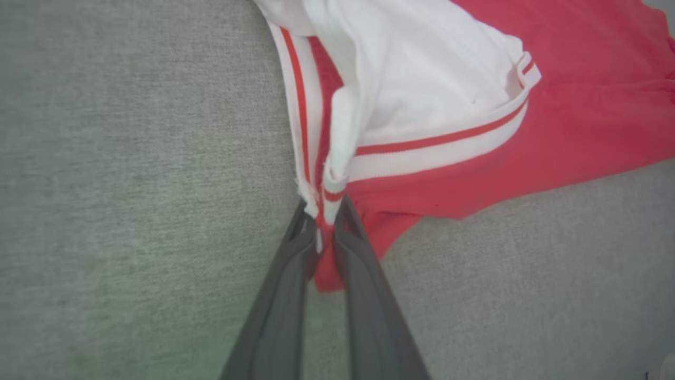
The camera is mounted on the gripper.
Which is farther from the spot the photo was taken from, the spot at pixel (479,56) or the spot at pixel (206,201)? the spot at pixel (479,56)
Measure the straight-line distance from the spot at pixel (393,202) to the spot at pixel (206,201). 0.081 metres
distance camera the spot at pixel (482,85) 0.128 metres
